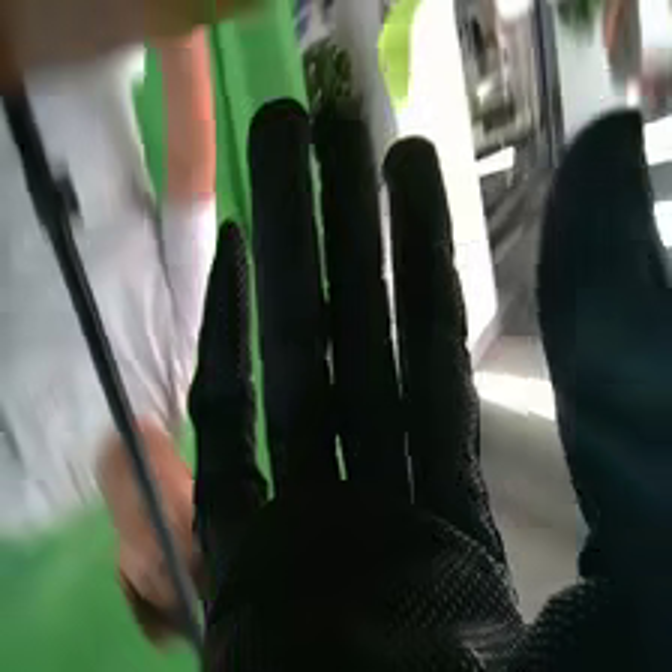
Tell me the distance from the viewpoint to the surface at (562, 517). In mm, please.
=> 2432mm
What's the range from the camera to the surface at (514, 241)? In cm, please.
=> 373.2cm
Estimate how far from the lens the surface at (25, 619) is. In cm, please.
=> 101.3cm
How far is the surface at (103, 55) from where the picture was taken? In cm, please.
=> 34.5cm
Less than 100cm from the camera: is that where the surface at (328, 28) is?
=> No
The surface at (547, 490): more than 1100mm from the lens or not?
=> Yes
